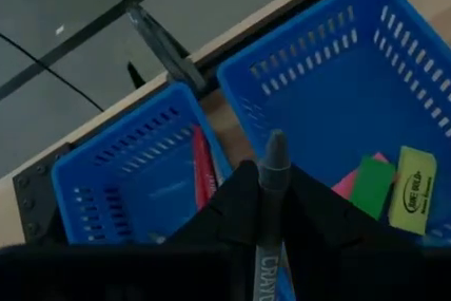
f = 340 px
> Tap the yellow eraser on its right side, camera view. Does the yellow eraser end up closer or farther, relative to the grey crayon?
closer
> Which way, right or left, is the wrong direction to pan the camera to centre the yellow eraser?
left
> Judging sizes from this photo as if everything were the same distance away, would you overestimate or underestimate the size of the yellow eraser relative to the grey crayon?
underestimate
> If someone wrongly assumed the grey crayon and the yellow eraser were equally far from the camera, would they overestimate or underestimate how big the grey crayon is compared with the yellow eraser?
overestimate
